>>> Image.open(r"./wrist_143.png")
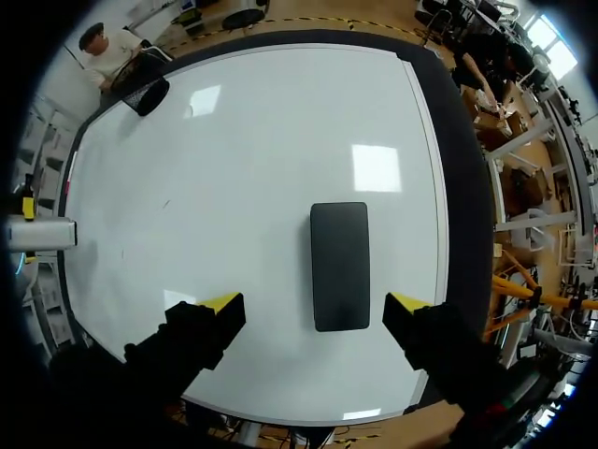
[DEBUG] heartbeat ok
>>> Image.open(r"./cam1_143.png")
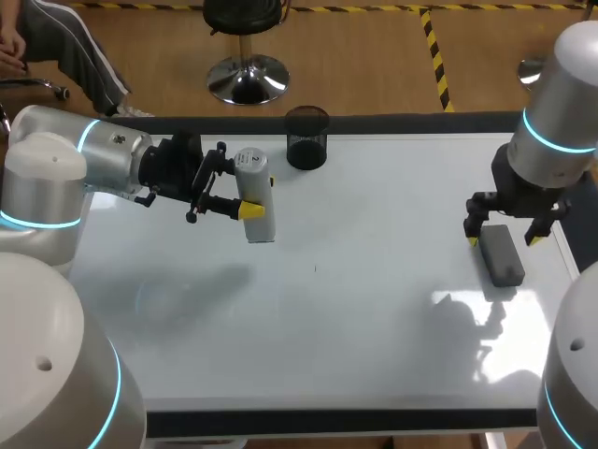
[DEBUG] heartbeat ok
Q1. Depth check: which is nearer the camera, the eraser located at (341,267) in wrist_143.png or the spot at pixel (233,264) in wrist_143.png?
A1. The eraser located at (341,267) in wrist_143.png is nearer the lens.

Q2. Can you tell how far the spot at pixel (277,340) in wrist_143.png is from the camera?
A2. The spot at pixel (277,340) in wrist_143.png sits about 18.6 centimetres away.

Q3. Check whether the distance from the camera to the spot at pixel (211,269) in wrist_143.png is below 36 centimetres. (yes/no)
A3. Yes.

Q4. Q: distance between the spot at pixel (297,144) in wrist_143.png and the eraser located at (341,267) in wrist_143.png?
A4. 13.7 centimetres

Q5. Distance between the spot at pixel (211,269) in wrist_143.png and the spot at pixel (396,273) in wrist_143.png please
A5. Just about 20.0 centimetres.

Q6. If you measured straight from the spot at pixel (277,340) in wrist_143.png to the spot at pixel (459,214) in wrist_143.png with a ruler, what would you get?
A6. My estimate is 26.2 centimetres.

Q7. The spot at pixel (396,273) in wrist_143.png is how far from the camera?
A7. That's 19.0 centimetres.

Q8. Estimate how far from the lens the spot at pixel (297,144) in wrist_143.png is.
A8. The depth is 20.3 centimetres.

